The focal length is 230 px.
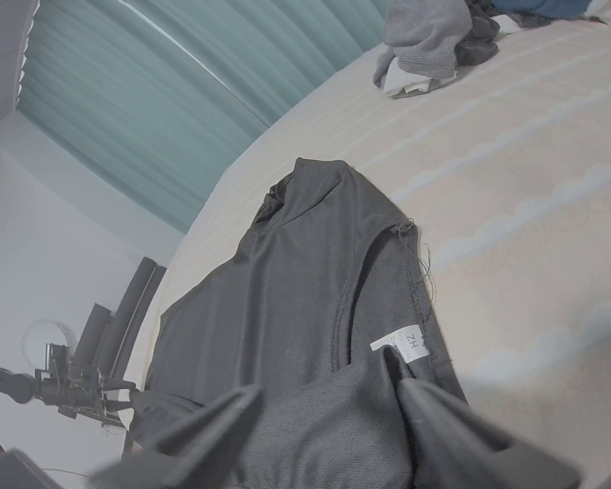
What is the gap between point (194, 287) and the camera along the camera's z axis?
458mm

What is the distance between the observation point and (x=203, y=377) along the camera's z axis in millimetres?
253

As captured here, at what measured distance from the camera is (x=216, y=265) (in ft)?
1.48

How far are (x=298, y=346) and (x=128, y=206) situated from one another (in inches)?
106.96

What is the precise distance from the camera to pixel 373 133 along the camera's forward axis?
0.30 m

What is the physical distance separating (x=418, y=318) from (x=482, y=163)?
0.14 meters

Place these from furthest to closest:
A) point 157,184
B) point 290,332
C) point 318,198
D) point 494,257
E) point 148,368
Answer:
point 157,184 → point 148,368 → point 318,198 → point 290,332 → point 494,257

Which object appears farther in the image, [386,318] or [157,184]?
[157,184]

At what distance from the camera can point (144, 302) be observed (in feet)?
6.18

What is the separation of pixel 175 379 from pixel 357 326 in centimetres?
33.6

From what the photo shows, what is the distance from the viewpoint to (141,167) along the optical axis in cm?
182.4

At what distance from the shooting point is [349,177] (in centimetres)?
25.2

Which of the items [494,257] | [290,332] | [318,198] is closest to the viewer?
[494,257]

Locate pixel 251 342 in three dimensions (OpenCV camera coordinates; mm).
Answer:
(-55, 96, 214)

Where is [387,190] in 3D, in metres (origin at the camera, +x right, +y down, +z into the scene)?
(0.078, -0.053, 0.211)

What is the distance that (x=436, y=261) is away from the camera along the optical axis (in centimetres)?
13.6

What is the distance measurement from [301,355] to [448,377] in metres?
0.11

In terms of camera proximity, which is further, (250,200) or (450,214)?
(250,200)

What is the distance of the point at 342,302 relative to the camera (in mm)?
165

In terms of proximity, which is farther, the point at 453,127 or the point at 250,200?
the point at 250,200

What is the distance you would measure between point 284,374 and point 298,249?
0.439ft

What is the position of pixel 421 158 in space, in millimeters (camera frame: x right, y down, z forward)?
(110, -85, 202)

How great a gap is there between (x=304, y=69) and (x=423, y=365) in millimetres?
1553
